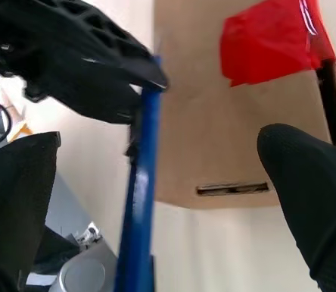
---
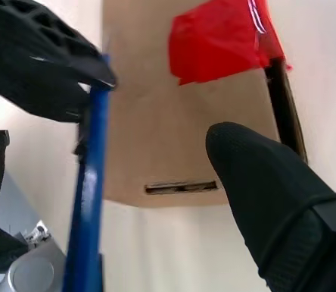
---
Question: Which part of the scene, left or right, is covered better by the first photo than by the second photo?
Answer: left

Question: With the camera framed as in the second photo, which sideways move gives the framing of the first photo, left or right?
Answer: left

